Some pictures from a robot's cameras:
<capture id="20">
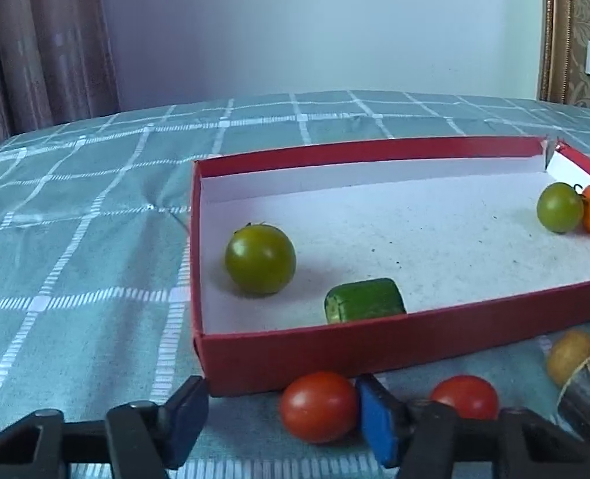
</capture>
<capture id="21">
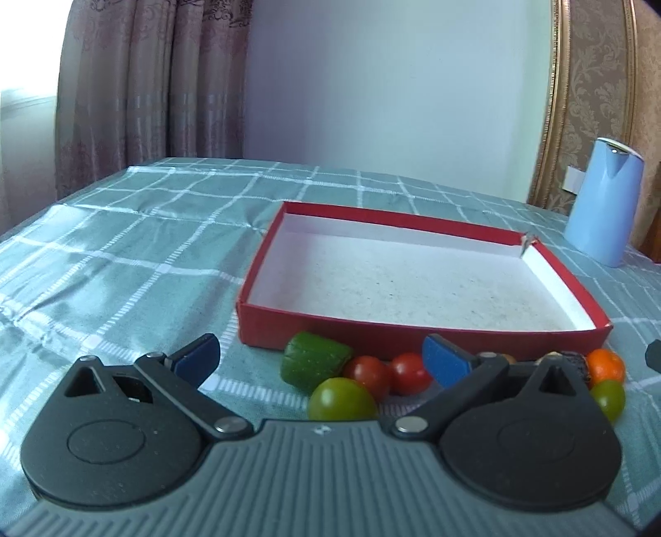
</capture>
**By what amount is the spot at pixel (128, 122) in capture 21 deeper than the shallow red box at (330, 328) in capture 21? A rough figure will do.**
22 inches

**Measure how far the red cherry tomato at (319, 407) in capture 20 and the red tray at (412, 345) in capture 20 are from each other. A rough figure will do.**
2 inches

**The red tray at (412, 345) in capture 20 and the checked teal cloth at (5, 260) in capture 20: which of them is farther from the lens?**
The checked teal cloth

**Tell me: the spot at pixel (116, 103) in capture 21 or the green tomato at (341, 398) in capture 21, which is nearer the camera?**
The green tomato at (341, 398) in capture 21

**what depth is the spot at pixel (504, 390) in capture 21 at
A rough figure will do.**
3 inches

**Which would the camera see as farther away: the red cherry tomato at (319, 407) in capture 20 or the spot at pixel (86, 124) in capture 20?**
The spot at pixel (86, 124) in capture 20

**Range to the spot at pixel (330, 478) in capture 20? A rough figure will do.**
5 inches

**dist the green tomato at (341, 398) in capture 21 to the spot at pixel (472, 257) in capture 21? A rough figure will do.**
11 inches

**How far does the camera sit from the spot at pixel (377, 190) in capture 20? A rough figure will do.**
13 inches

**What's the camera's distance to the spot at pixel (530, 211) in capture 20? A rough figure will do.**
12 inches

